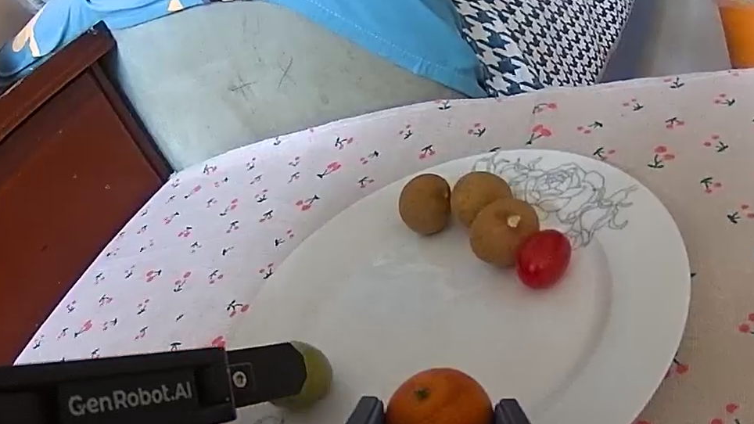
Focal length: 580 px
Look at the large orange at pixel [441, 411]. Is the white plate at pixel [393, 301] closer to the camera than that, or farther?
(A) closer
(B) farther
(B)
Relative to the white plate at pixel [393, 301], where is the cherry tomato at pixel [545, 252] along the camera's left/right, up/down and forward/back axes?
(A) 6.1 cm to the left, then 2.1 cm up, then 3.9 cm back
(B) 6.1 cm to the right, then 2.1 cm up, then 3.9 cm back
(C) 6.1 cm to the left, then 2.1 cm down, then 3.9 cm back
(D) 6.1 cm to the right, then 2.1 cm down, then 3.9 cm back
(B)
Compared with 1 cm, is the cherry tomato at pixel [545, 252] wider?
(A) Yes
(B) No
(A)
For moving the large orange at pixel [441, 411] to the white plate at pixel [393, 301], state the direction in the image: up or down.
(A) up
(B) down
(A)
